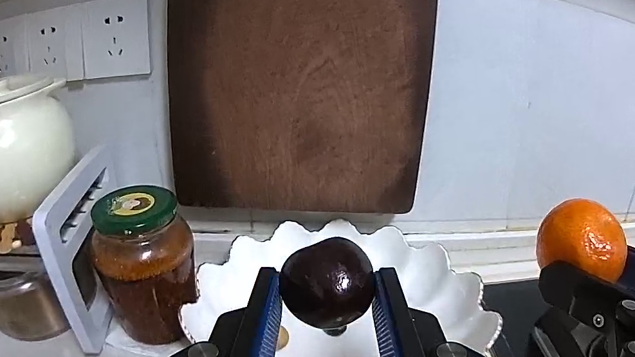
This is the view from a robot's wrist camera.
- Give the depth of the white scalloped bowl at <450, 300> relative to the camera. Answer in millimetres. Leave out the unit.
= 387
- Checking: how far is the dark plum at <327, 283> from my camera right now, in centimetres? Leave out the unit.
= 11.1
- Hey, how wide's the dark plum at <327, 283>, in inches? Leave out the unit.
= 1.1
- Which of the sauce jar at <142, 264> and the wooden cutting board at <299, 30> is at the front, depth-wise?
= sauce jar
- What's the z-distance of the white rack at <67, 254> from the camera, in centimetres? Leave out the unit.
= 28.5
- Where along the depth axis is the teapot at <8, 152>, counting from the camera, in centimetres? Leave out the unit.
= 27.3
